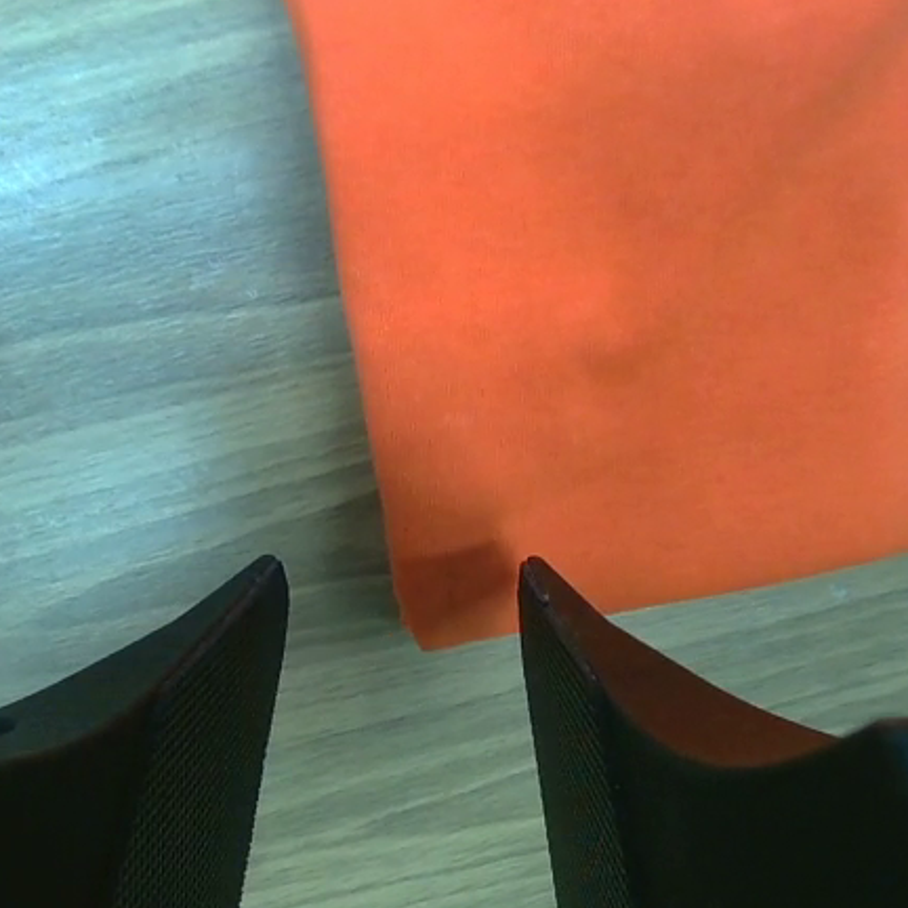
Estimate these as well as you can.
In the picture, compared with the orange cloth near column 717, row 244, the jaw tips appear lower.
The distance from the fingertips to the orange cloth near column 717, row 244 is 8.2 centimetres.
